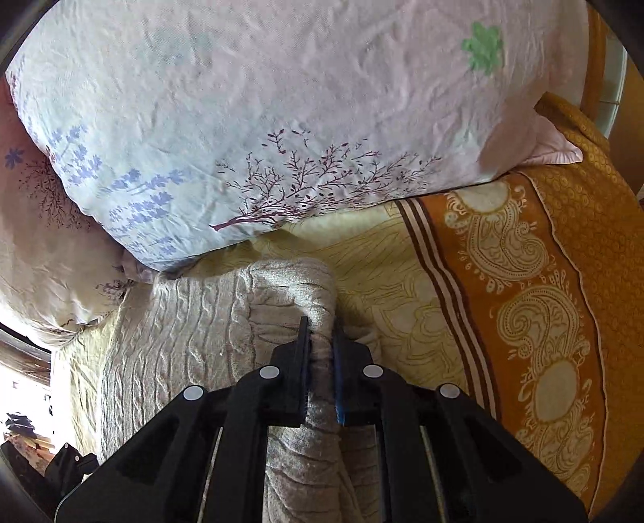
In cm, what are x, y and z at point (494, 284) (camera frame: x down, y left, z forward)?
(1.4, -10.3, 12.2)

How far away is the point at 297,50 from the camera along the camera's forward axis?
2.26 inches

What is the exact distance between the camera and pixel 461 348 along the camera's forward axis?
114 millimetres

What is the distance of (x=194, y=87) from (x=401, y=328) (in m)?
0.148

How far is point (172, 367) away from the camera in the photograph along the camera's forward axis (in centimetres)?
12.6

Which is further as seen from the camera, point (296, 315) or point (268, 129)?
point (296, 315)

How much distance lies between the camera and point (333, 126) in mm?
88

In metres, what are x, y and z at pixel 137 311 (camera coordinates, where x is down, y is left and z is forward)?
(0.048, 0.173, 0.183)

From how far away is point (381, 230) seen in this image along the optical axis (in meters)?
0.155

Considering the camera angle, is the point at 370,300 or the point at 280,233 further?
the point at 280,233

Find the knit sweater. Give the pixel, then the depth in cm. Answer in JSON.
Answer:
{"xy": [181, 329], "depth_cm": 14.3}

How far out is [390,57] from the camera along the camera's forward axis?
60 mm

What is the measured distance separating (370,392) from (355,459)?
0.060m

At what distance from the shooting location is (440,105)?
0.077m

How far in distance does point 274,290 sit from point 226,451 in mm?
97

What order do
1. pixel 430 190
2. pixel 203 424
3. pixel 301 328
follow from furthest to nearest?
pixel 430 190
pixel 301 328
pixel 203 424

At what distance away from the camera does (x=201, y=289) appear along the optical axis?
0.526 feet

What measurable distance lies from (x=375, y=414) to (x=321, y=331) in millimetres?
47
